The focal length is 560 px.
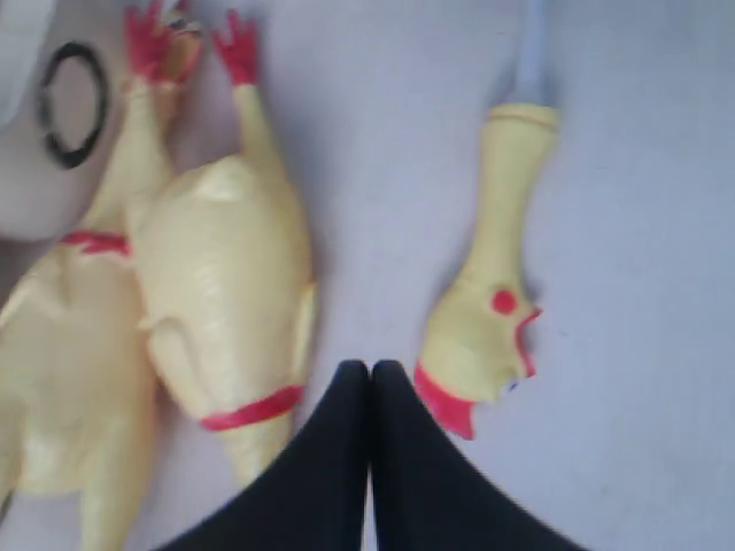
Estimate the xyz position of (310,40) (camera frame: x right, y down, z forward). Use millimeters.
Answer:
(-34, -129, 351)

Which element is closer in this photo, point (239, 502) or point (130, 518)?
point (239, 502)

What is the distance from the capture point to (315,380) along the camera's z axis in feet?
1.03

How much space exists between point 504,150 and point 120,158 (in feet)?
0.68

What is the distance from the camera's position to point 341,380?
0.10 m

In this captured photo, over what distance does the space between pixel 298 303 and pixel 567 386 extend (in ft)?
0.47

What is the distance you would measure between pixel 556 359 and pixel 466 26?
19.7 centimetres

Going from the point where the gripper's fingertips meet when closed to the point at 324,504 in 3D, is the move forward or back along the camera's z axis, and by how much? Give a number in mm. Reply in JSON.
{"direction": "back", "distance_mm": 52}

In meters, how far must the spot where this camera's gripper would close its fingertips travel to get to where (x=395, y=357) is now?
0.19

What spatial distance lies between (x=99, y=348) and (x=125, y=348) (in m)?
0.01

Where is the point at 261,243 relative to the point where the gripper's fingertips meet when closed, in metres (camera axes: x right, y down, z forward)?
(-0.050, -0.034, 0.139)

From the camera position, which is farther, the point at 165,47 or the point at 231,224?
the point at 165,47

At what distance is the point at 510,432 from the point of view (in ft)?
0.96

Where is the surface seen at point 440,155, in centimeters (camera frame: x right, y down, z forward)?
(4.3, -5.4, 32.5)

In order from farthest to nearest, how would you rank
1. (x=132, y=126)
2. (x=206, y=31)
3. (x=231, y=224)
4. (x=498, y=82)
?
(x=206, y=31), (x=498, y=82), (x=132, y=126), (x=231, y=224)

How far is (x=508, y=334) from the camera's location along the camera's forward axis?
27.8 cm

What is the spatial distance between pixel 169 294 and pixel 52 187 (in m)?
0.11

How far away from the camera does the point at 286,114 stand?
0.34m

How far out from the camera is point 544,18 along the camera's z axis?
1.076ft

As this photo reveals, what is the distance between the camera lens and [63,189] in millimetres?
316

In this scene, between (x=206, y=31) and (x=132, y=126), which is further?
(x=206, y=31)

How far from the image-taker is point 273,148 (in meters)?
0.32

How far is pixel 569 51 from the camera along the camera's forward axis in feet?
1.06

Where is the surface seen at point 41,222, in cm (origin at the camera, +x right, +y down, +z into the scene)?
(-18.3, -1.5, 32.2)

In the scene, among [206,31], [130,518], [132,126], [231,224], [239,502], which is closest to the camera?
[239,502]

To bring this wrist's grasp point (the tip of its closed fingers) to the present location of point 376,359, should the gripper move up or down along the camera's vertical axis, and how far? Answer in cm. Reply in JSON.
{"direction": "down", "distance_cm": 2.9}

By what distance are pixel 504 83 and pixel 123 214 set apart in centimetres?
22.4
